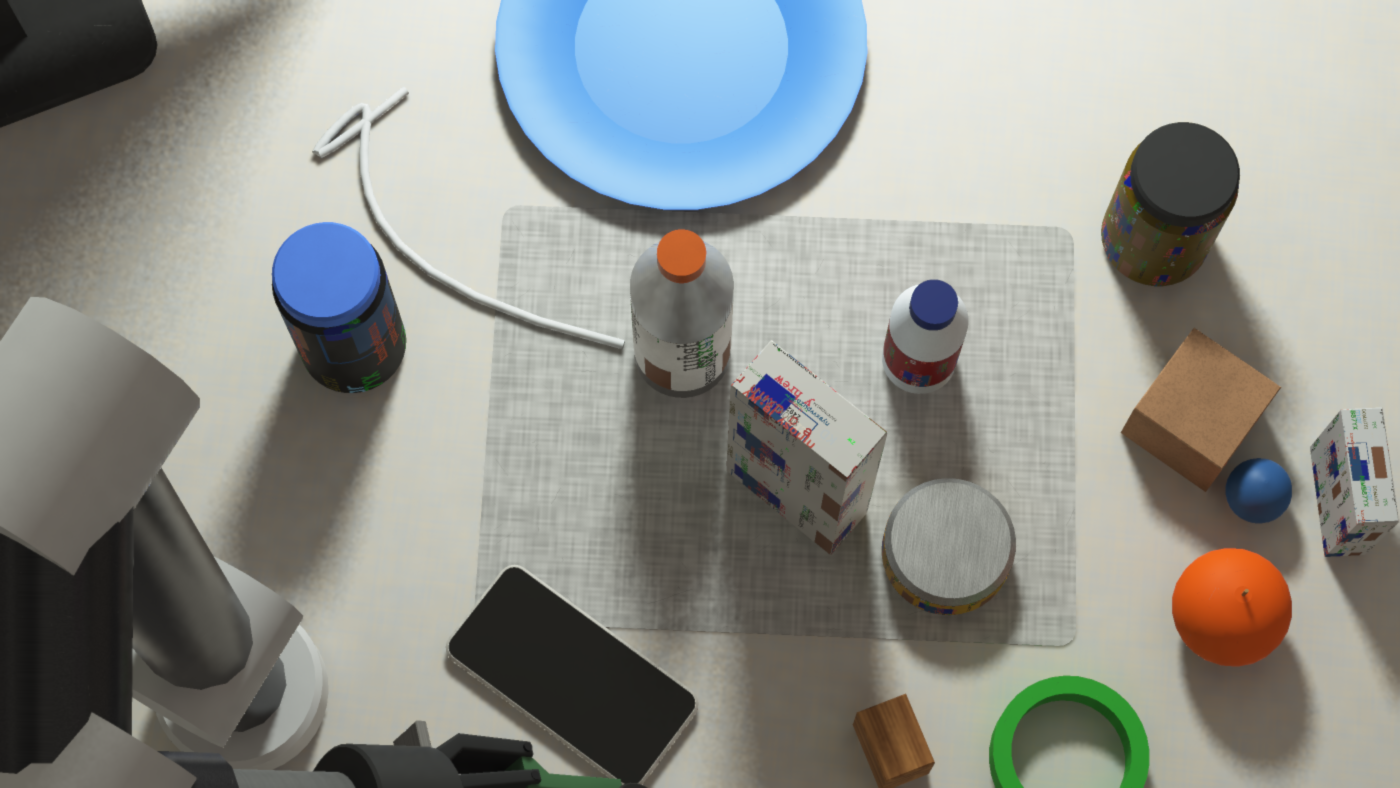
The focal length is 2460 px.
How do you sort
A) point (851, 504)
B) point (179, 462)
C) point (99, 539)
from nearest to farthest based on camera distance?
point (99, 539), point (851, 504), point (179, 462)

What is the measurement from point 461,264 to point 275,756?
0.36m

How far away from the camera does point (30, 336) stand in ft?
3.23

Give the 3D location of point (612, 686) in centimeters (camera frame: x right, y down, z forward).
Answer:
(-5.6, 18.8, 158.1)

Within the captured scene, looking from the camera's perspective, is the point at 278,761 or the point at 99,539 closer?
the point at 99,539

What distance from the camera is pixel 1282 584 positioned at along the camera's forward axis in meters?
1.55

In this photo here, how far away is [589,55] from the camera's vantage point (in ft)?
5.66

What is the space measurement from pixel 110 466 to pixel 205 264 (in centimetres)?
71.6

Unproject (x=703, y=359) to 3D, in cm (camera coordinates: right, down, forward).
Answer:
(0.2, -2.2, 158.4)

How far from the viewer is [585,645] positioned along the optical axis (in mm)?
1589

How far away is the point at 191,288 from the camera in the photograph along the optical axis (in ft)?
5.49

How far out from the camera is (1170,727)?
1.58 meters

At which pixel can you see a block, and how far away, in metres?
[893, 742], 1.535 metres

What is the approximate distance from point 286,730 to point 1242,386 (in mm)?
651

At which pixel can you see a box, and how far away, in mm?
(802, 447), 1459 mm

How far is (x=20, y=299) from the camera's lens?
65.81 inches

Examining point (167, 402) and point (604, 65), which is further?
point (604, 65)

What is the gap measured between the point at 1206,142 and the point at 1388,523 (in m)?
0.27

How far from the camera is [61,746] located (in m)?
0.98
